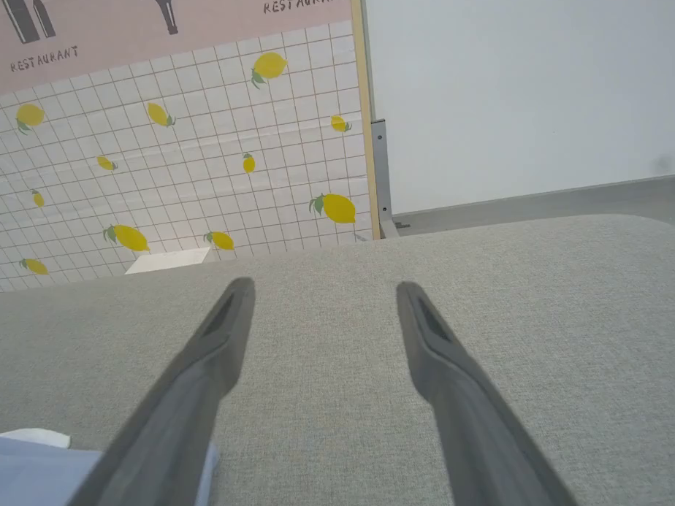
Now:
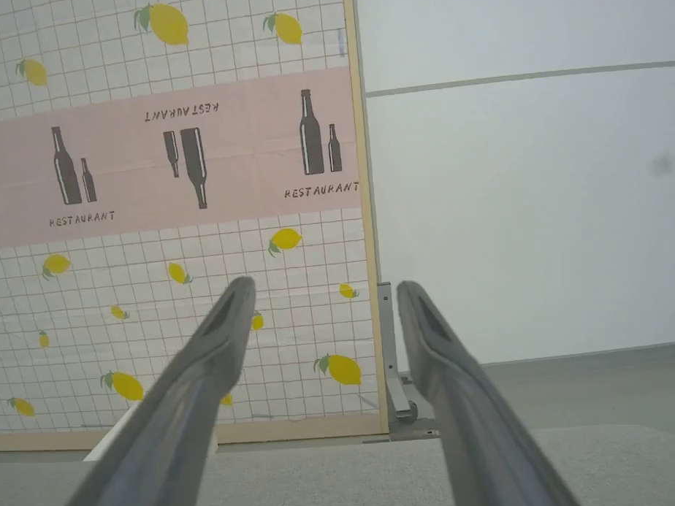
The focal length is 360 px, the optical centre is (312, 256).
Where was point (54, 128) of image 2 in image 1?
out of view
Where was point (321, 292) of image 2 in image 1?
[311, 127]
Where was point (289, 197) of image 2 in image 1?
[269, 12]
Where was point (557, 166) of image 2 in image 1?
out of view
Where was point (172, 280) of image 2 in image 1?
[154, 123]
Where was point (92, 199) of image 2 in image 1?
[50, 34]
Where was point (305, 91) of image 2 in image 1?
out of view
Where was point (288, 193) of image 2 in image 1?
[267, 7]
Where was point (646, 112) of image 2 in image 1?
out of view
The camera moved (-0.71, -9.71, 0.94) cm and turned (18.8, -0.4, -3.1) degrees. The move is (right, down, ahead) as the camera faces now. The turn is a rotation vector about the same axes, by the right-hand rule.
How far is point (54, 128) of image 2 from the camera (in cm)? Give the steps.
Match in image 1: out of view, so can't triangulate
Depth ≈ 78.1 cm
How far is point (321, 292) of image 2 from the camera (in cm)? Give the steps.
Match in image 1: (311, 127)
Lens distortion: small
Without the rotation = (311, 127) rotated by (-18.8, 0.4, 3.1) degrees = (317, 250)
Parallax in y = 250 - 292 = -42 px
Pixels from centre = 250 - 256 = -6 px
Depth = (focal length · move down - pixels from centre · move ahead) / parallax = (360 · (-9.71) - (-6) · 0.94) / (-42) = (-3495.6 - (-5.64)) / (-42) = -3489.96 / (-42) = 83.1 cm
